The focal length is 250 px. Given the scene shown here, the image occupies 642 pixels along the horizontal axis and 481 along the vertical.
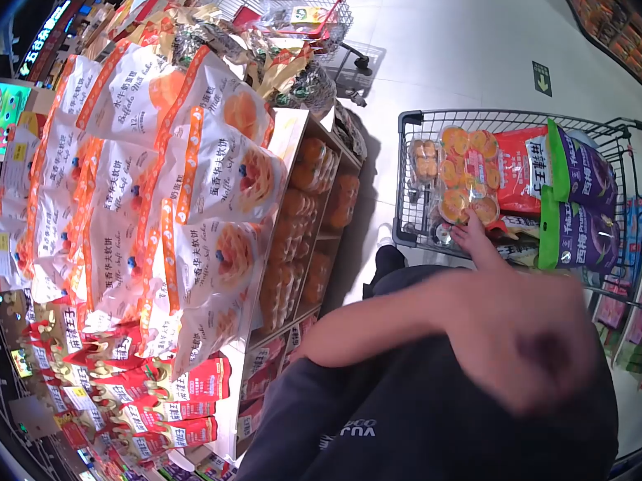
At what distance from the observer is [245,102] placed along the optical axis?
23.01 inches

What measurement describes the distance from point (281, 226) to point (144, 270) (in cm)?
45.8

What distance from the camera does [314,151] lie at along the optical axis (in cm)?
78.4

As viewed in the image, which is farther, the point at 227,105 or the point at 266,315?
the point at 266,315

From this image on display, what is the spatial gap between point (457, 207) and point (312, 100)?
566 millimetres

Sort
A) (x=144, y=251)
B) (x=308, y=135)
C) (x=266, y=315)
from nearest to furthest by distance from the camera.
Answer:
(x=144, y=251) → (x=308, y=135) → (x=266, y=315)

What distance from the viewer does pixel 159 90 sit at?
41.2 cm

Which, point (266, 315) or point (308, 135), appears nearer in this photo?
point (308, 135)

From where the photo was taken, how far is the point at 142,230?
468 millimetres

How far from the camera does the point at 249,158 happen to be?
0.55 m

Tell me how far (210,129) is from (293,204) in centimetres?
41.5

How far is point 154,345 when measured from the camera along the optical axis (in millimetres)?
551

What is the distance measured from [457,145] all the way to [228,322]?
2.525 ft

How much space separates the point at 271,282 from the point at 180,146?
1.800ft

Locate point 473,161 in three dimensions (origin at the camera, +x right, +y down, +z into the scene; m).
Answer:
(0.403, -0.212, 0.559)

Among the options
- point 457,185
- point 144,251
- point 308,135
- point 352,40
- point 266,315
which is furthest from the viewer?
point 352,40

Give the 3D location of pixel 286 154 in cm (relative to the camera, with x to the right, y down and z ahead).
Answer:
(-9.6, -24.3, 68.3)

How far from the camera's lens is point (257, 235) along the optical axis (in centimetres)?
69.2

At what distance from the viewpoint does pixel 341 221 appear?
125.0 centimetres

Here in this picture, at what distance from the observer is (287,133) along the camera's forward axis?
2.241 ft

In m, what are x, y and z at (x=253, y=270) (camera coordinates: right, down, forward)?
(-0.187, 0.082, 0.688)

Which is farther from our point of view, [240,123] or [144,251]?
[240,123]

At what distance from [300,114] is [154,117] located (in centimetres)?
40.8
